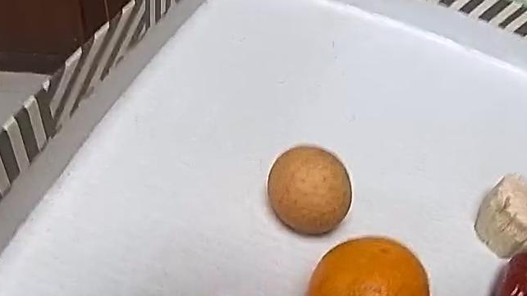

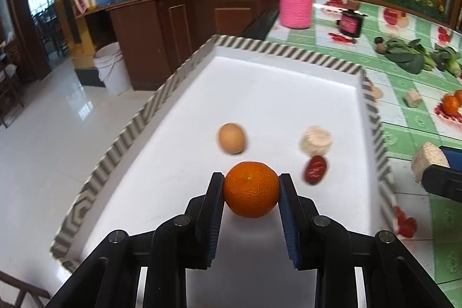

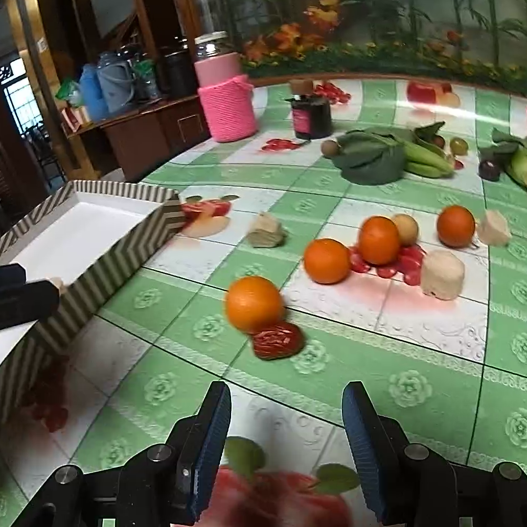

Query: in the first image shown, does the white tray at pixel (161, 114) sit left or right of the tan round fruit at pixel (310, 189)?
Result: left
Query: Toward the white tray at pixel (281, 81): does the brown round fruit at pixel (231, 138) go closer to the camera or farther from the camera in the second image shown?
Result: farther
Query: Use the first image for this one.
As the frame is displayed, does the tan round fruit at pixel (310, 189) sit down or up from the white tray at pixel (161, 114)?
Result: down
